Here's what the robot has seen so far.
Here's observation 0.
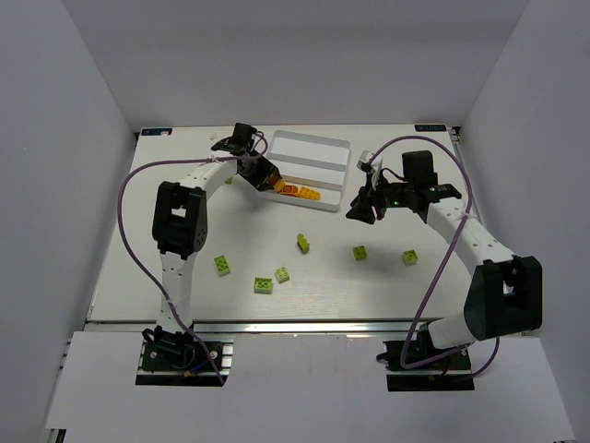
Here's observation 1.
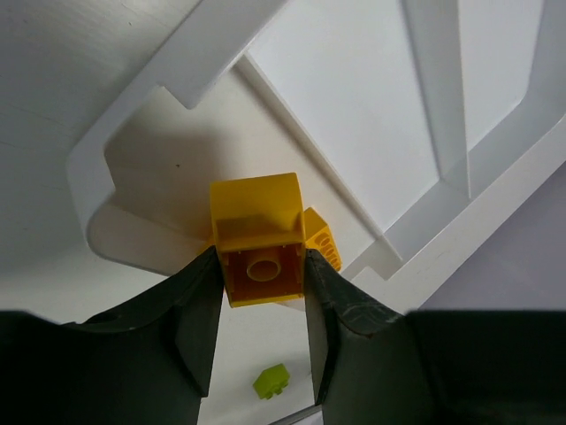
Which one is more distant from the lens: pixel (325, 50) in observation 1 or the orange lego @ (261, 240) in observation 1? pixel (325, 50) in observation 1
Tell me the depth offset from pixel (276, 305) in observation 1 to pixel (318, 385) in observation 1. approx. -21 centimeters
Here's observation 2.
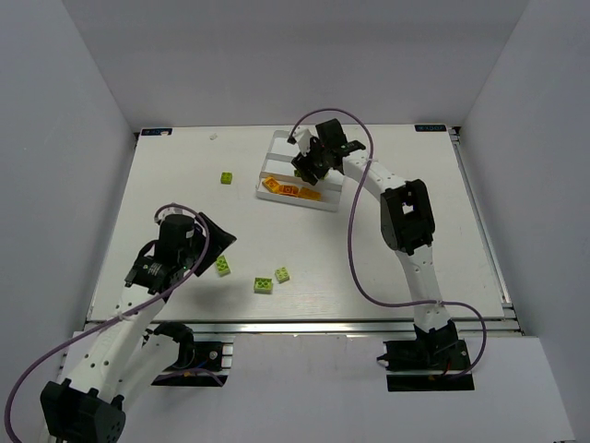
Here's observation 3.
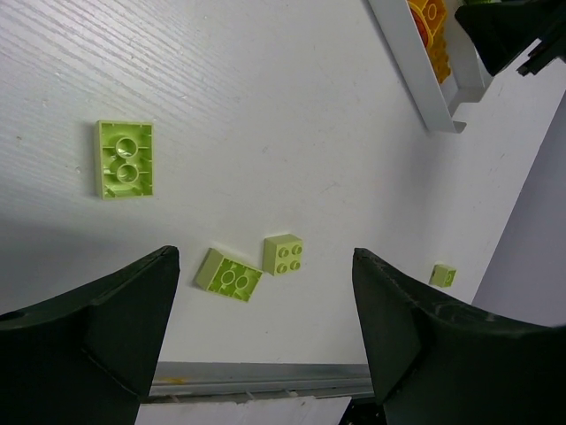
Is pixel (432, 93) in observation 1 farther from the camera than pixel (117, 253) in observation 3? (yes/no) no
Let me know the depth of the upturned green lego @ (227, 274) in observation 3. approx. 29 centimeters
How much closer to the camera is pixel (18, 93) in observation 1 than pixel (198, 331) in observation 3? 21 centimeters
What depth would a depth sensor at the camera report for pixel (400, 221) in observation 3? approx. 46 centimeters
